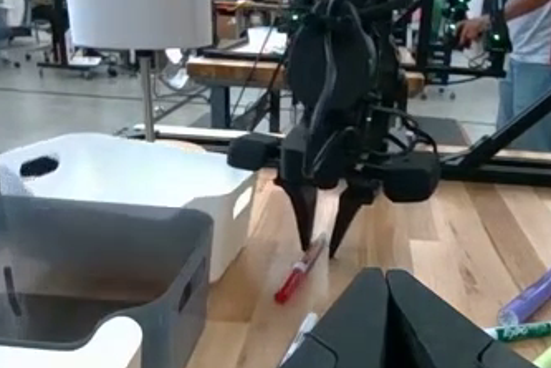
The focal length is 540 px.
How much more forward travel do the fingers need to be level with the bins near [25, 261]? ~29.0 cm
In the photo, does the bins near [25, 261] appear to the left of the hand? yes
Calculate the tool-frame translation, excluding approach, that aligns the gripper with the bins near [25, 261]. left by 26.7 cm, down by 13.3 cm
